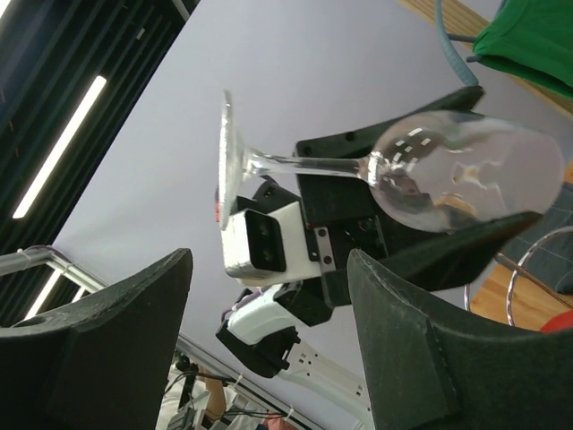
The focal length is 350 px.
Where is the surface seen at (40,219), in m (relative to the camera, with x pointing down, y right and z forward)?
(0.056, -1.893, 2.684)

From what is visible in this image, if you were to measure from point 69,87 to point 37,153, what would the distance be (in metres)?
0.494

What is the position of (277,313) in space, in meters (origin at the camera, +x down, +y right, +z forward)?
(0.130, -0.008, 0.449)

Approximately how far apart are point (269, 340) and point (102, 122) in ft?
8.975

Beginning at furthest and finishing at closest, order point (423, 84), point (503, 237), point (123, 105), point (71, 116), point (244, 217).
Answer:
point (123, 105), point (71, 116), point (423, 84), point (244, 217), point (503, 237)

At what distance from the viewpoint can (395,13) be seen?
82.6 centimetres

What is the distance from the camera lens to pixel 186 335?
900 mm

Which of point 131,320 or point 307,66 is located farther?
point 307,66

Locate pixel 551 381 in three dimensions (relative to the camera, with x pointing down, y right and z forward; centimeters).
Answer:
(2.0, 3.2, 4.2)

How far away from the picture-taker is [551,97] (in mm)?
573

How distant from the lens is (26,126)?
2126mm

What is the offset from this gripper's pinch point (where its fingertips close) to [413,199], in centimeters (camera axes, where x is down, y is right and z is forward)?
(-2.7, 7.5, 3.4)

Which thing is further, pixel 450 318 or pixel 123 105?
pixel 123 105

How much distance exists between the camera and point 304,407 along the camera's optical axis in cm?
89.3

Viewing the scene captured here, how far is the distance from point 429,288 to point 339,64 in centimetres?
74.2

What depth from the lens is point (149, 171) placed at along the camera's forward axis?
86.7 cm

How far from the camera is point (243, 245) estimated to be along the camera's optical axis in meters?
0.218

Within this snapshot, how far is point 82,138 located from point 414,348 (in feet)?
10.008

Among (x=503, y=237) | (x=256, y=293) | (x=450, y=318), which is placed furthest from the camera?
(x=256, y=293)

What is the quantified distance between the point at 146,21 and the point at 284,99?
2.315 metres

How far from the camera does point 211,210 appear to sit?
87.1 centimetres

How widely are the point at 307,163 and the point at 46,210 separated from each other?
3119mm

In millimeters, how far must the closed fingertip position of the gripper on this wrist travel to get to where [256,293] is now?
386

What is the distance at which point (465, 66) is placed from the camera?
379mm

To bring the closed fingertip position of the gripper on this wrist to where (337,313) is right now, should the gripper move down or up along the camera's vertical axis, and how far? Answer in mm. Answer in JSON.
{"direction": "down", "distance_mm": 236}

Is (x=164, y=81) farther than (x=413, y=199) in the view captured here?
Yes

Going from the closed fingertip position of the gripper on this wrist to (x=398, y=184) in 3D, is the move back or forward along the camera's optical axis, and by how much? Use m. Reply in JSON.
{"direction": "forward", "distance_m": 0.033}
